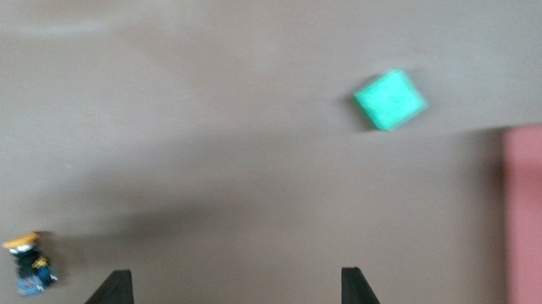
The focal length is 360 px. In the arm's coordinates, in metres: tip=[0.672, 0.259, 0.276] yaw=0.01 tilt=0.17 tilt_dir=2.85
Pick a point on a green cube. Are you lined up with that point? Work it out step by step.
Green cube: pixel (390, 101)
Going straight down, the gripper lands at: (287, 177)
Gap right in the picture ≈ 0.112 m
Gap up in the picture ≈ 0.089 m
Picture right, in the arm's axes = (cos(yaw), sin(yaw)) = (cos(0.01), sin(0.01)) = (1.000, 0.010)
Picture up, in the arm's axes = (-sin(yaw), cos(yaw)) = (-0.010, 1.000)
Move = gap right × picture right + gap up × picture up = 0.112 × (1.000, 0.010) + 0.089 × (-0.010, 1.000) = (0.111, 0.090) m
Goal = tip + move = (0.672, 0.259) + (0.111, 0.090) = (0.783, 0.349) m
Length of the move = √(0.111² + 0.090²) = 0.143 m
Lined up (within 0.02 m)? 0.143 ≥ 0.02, so no
